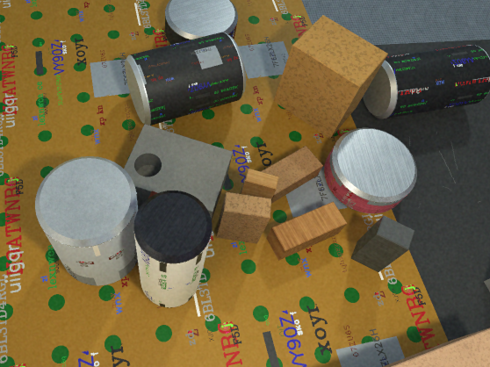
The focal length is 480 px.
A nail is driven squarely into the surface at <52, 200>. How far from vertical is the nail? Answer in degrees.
0
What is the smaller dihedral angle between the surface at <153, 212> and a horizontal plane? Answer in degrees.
0
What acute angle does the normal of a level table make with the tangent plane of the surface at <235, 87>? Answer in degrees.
17
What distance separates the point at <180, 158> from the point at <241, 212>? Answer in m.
0.09
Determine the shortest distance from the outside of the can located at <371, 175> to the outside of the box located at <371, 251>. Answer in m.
0.03
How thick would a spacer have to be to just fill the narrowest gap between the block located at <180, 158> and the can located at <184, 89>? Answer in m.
0.01
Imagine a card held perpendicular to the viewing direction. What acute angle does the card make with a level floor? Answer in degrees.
29
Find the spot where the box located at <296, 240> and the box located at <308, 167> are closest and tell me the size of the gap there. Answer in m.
0.03
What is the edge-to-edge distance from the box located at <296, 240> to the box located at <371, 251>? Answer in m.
0.02
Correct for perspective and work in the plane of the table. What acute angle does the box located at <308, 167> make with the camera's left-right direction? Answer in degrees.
36
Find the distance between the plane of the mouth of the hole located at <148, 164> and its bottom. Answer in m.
0.02
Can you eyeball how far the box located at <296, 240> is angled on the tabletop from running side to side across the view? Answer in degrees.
27
